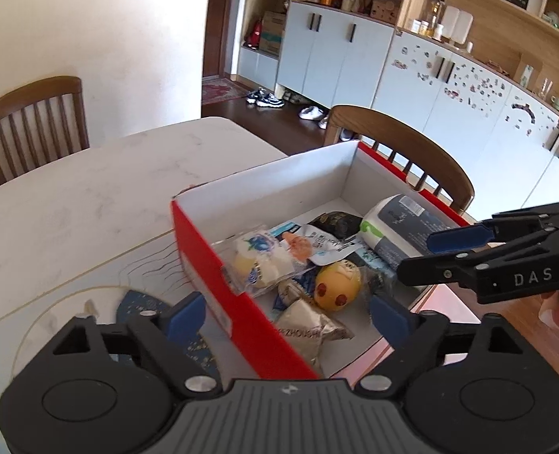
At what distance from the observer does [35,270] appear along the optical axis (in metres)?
0.293

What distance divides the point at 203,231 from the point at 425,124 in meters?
1.803

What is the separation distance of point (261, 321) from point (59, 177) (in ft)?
1.519

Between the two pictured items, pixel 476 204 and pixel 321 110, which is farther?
pixel 321 110

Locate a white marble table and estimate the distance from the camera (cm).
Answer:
(93, 194), 40.6 cm

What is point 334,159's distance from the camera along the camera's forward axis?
0.400 m

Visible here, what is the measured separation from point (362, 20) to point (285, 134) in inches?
40.83

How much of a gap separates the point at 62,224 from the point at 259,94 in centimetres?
241.3

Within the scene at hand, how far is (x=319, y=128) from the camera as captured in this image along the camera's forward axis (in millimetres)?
2329

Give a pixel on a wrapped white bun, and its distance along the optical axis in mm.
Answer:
(260, 260), 303 mm

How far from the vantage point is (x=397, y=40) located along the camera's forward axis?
59.81 inches

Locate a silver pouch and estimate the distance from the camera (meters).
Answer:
[308, 323], 0.260 meters

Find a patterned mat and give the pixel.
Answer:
(73,298)

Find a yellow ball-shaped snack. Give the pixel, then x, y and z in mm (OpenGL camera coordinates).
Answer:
[338,286], at (57, -58, -284)

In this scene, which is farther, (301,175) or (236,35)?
(236,35)

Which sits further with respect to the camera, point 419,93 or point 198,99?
point 419,93

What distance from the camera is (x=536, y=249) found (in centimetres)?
11.0

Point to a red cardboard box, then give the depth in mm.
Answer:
[200,250], 254 mm

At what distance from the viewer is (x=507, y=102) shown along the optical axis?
118.2 cm

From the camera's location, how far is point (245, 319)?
22.9cm

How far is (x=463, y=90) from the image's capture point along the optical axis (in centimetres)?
136.1

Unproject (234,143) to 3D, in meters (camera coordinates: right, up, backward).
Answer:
(-0.088, 0.161, -0.559)

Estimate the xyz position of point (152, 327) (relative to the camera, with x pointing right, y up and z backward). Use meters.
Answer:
(-0.040, -0.032, -0.085)
